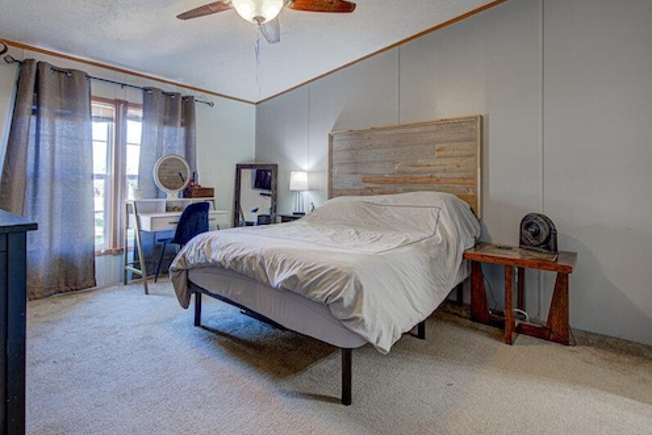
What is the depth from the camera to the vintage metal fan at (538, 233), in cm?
273.6
